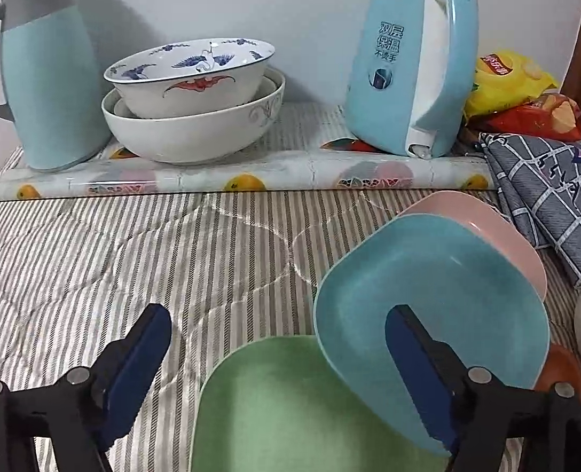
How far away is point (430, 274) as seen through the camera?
0.21 metres

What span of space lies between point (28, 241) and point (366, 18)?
429 millimetres

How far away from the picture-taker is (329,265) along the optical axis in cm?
26.3

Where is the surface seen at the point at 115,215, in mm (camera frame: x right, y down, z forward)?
(-168, -18, 283)

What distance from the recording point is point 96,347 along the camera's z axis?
0.20 m

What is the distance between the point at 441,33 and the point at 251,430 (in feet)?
1.13

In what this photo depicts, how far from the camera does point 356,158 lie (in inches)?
12.16

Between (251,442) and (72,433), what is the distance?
0.15m

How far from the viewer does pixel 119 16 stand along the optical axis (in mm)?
312

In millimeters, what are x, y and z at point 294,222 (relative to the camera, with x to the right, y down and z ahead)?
(4, -12, 290)

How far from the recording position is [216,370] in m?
0.17

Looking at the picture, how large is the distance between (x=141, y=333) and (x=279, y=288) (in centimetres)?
16.4

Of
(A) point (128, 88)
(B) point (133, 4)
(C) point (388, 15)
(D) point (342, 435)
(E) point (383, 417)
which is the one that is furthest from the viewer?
(B) point (133, 4)

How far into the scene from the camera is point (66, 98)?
0.897 ft

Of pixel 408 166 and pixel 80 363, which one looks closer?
pixel 80 363

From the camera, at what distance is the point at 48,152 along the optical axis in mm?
297

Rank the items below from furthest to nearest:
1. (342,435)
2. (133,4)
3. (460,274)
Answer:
(133,4) > (460,274) > (342,435)

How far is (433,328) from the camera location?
0.19 meters

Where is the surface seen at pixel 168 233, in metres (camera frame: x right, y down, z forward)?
(-0.107, -0.001, 0.274)

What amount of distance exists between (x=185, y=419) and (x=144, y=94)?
255 mm

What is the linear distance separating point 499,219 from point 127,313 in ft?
1.09

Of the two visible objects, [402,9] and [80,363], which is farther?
[402,9]

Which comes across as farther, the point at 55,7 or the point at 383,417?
the point at 55,7
